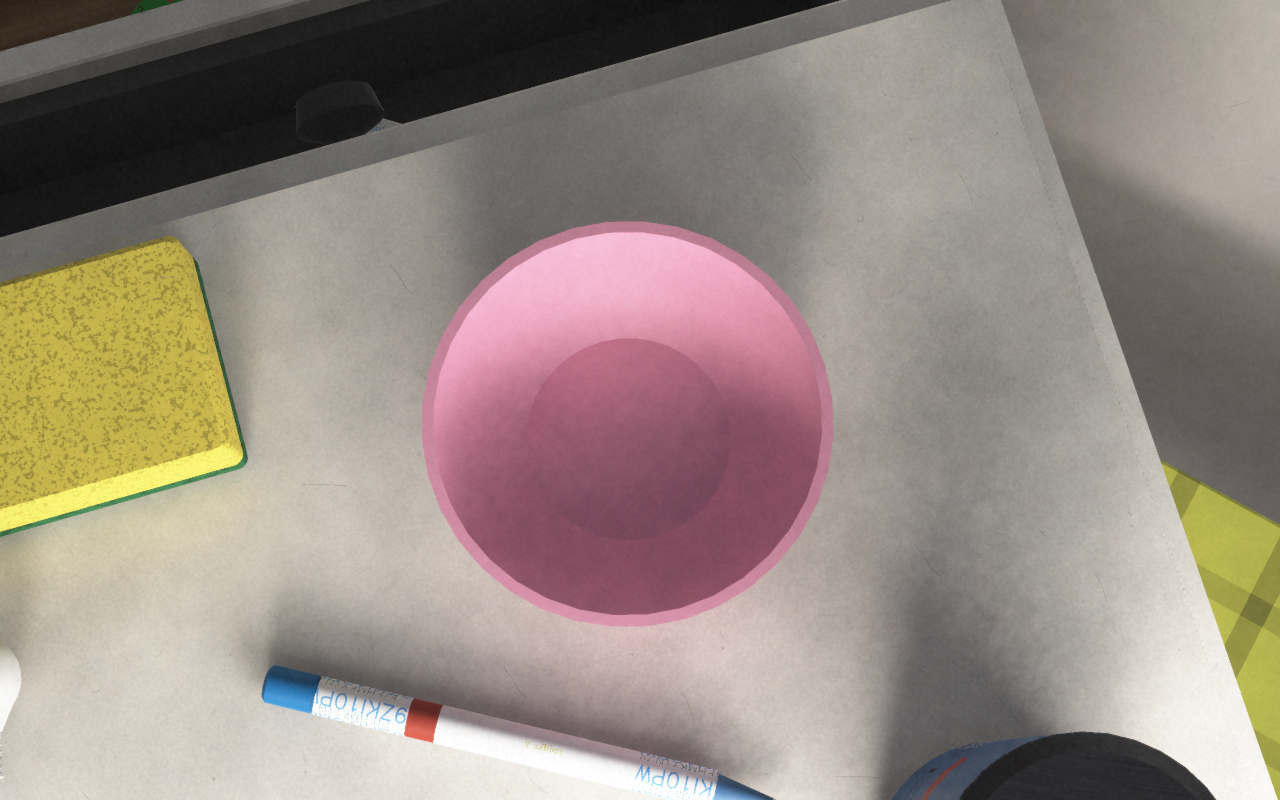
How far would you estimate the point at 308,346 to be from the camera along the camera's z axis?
22.32 inches

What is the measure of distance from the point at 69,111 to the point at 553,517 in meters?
0.262

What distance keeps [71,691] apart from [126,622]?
0.023 metres

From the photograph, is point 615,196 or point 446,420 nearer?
point 446,420

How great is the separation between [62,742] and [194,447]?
89 mm

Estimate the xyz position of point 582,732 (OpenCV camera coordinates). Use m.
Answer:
(-0.015, 0.089, 0.547)

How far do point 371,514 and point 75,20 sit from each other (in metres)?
0.397

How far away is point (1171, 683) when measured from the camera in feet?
1.803

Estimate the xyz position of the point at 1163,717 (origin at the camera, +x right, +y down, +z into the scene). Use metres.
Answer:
(0.140, 0.085, 0.548)

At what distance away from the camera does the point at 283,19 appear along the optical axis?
0.698m

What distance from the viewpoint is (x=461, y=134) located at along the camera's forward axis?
0.586 metres

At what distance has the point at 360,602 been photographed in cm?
55.4

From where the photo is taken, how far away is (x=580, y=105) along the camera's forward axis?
58.0 centimetres

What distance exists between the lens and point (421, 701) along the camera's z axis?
542 mm

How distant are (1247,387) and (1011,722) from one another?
897 millimetres

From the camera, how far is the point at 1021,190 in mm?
575

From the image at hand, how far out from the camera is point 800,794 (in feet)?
1.786

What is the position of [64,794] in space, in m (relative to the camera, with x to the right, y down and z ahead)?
(-0.153, 0.105, 0.545)
